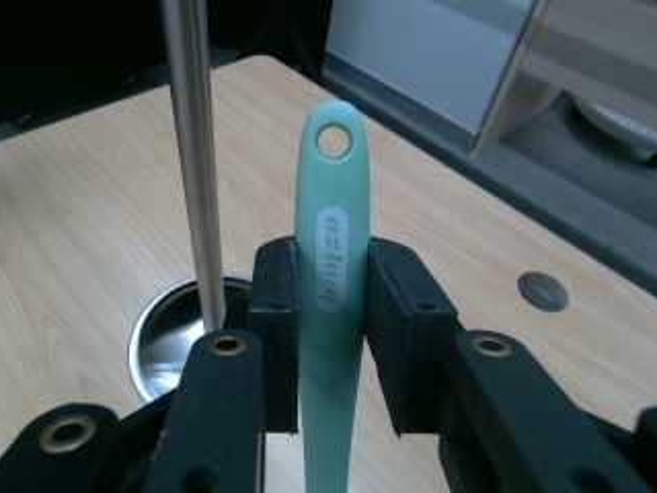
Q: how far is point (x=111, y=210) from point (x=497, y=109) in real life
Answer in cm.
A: 136.1
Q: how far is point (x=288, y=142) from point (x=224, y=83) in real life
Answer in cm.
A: 16.9
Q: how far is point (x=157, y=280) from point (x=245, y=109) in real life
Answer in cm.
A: 30.3
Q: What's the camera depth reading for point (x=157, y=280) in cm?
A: 41.0
